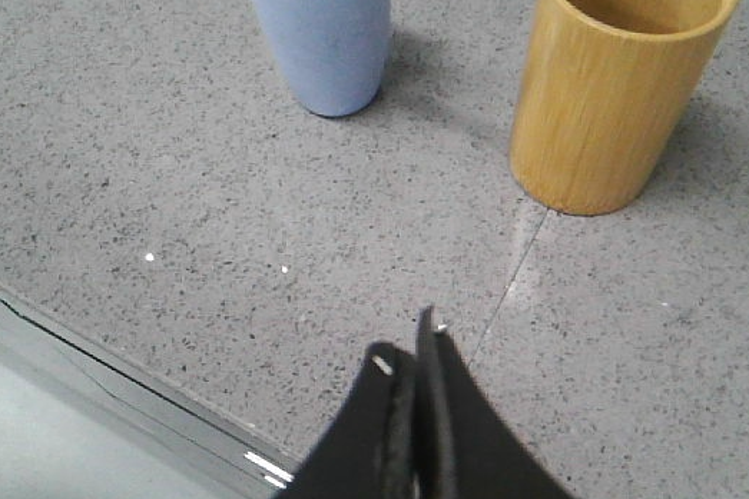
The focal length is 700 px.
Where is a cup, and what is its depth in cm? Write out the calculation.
Location: (328, 32)
Opposite edges: (254, 6), (388, 6)
Size in the image = 388 - 254 = 134 px
True size ≈ 6.9 cm
Depth = focal length * true size / size in the image = 700 * 6.9 / 134 = 36.0 cm
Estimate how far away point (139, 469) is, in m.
1.183
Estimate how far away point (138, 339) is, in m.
0.354
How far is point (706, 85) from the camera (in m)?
0.439
